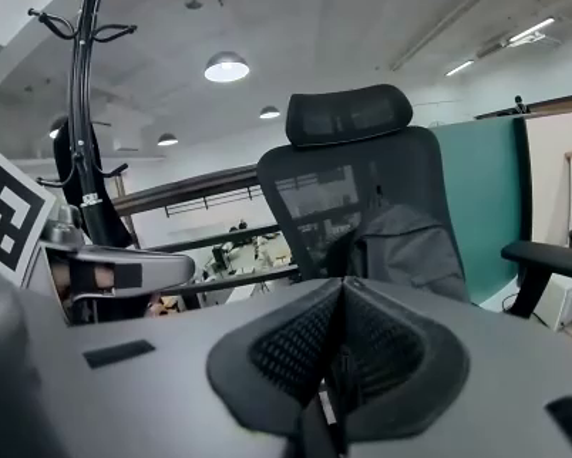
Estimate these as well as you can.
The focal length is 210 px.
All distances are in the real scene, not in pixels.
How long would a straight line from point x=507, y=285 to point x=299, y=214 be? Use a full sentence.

Point x=507, y=285 and point x=299, y=214 sit about 115.7 centimeters from each other.

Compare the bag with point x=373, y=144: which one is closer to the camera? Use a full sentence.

In the depth comparison of the bag and point x=373, y=144, the closer one is the bag.

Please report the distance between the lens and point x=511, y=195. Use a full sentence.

Point x=511, y=195 sits 60.0 centimeters from the camera.

